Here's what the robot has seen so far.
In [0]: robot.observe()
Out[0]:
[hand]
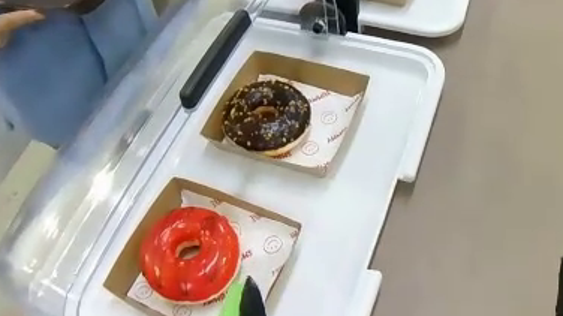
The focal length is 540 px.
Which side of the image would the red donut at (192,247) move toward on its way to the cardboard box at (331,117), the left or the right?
right
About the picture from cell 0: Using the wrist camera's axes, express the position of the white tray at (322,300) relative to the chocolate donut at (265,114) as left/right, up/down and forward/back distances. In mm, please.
right: 64 mm; down: 160 mm; back: 100 mm
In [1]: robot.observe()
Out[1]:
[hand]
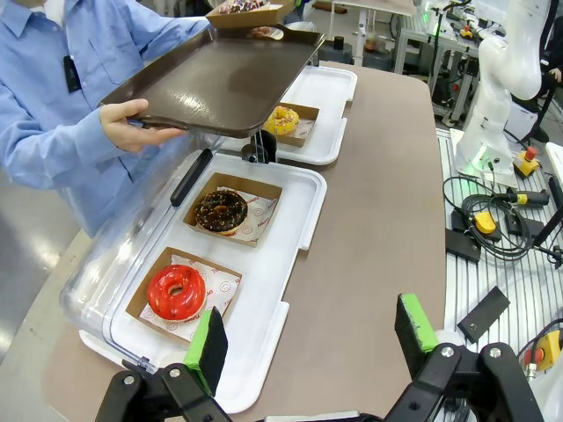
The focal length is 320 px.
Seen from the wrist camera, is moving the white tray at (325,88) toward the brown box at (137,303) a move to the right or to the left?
left
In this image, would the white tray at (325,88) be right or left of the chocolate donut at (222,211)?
right
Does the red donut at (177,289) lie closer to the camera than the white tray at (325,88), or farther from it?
closer
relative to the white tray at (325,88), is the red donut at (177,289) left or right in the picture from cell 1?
left
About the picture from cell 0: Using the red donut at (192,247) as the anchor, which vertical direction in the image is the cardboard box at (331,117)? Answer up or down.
up
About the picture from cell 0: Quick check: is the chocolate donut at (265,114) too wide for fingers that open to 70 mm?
yep
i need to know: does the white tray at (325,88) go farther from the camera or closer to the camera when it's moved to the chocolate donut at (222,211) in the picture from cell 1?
closer
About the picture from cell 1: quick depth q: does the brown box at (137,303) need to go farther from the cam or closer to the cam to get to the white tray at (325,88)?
farther
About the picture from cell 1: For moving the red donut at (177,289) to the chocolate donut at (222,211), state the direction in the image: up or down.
up
